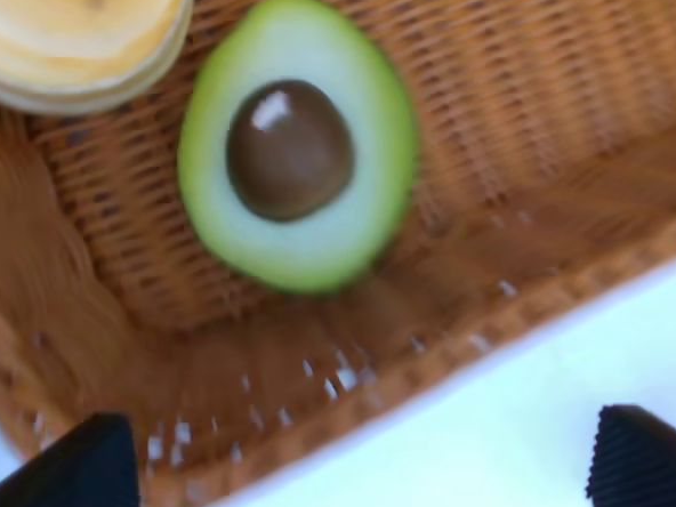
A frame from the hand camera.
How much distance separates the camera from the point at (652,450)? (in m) 0.099 m.
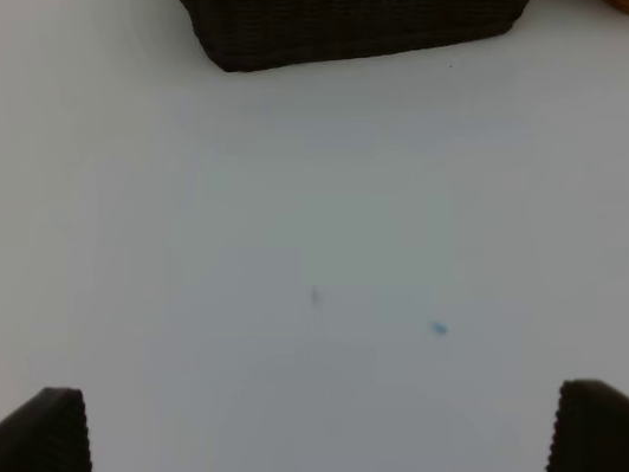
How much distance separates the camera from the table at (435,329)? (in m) 0.409 m.
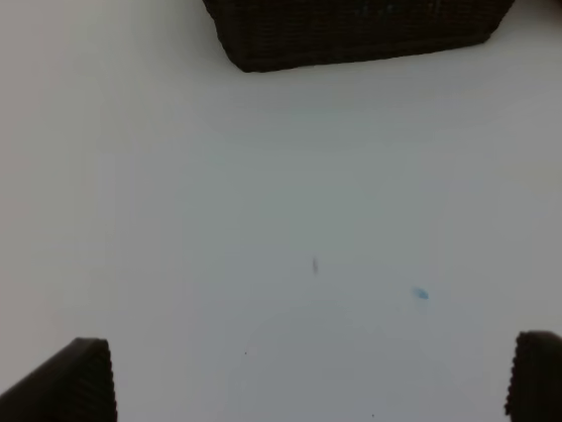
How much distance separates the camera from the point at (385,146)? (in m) 0.493 m.
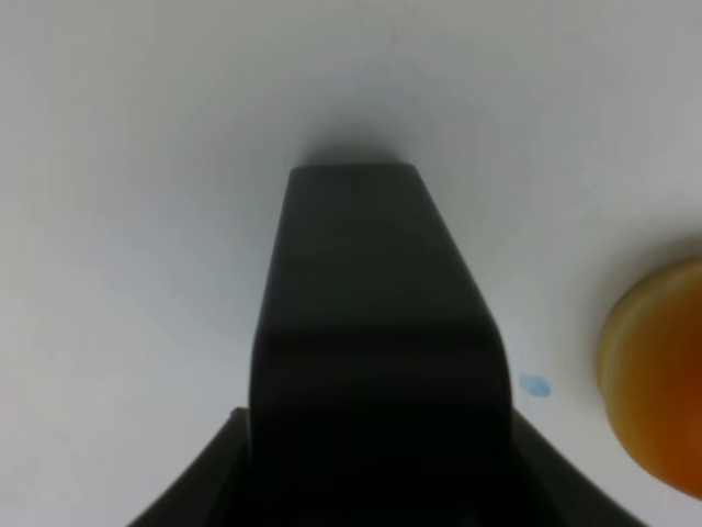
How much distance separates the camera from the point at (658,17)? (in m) 0.171 m.
